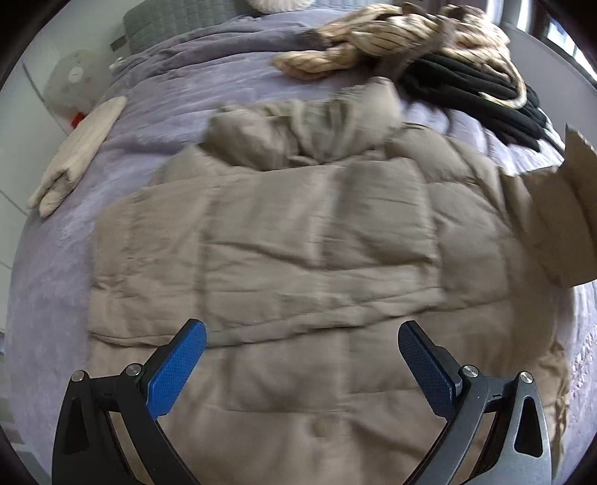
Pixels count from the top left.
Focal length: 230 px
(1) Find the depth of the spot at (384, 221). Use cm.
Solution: It's roughly 15.9 centimetres from the lens.
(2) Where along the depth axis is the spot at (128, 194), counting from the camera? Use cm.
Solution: Somewhere near 26.7 centimetres.
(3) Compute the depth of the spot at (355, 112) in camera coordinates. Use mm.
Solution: 195 millimetres or so.
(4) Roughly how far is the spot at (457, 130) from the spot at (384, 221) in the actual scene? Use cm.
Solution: 24.6 centimetres
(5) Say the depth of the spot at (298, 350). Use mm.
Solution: The depth is 146 millimetres.
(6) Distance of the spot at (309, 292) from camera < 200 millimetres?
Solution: Yes.
